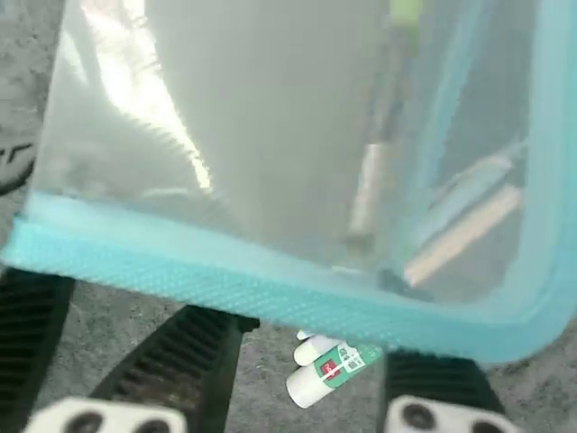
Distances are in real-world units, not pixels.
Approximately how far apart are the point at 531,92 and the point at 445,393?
0.435ft

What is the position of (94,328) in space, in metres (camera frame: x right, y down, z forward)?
(-0.113, 0.062, 0.227)

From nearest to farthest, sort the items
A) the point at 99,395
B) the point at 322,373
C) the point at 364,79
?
the point at 99,395 → the point at 364,79 → the point at 322,373

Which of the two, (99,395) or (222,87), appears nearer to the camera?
(99,395)

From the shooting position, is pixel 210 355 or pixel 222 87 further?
pixel 222 87

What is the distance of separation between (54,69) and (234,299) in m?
0.13

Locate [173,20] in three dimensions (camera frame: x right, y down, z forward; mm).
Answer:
(-47, -76, 157)

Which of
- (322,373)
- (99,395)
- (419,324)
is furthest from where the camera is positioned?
(322,373)

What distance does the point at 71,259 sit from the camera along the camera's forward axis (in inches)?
4.09

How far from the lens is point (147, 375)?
0.08 metres

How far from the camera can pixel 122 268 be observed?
0.10 meters

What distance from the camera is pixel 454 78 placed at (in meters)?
0.16

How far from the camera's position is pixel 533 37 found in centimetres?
15.8

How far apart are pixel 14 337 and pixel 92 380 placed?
0.510 feet

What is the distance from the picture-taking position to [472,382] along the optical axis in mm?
86

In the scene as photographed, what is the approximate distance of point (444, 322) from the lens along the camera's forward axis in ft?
0.33

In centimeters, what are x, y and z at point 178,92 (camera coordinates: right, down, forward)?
(-4.9, -5.1, 16.6)

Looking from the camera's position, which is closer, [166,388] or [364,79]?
[166,388]

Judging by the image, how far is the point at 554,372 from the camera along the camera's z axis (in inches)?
9.26

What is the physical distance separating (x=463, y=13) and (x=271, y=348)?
0.19m

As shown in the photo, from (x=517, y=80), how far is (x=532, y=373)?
16.9cm

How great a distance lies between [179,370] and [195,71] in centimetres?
12.0

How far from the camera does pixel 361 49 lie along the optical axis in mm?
159
